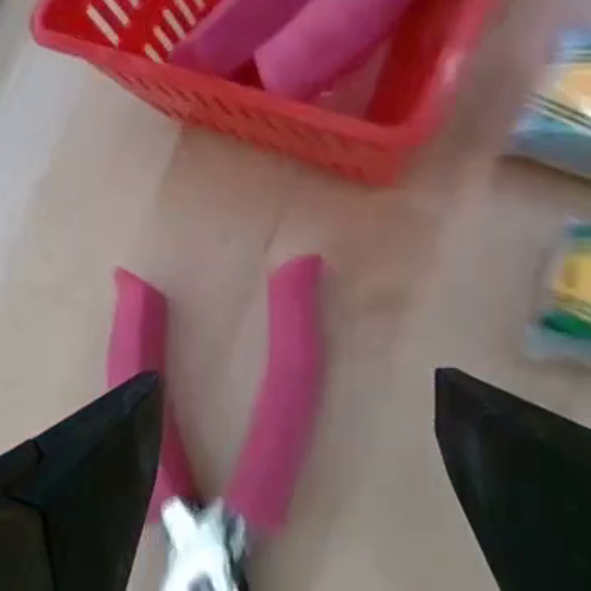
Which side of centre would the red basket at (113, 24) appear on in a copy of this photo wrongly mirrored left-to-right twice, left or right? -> Left
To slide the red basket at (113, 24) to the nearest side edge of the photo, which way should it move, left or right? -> Left
